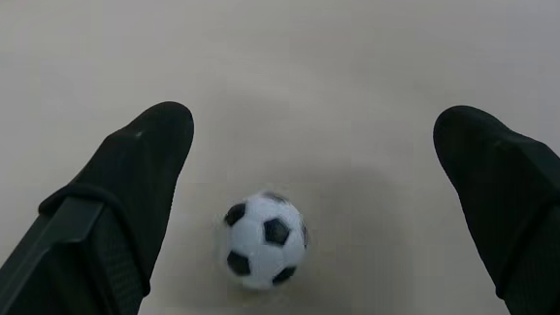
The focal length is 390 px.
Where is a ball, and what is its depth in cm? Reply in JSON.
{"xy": [265, 241], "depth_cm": 9.4}
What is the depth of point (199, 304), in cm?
9.6
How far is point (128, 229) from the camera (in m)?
0.065
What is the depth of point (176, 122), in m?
0.095
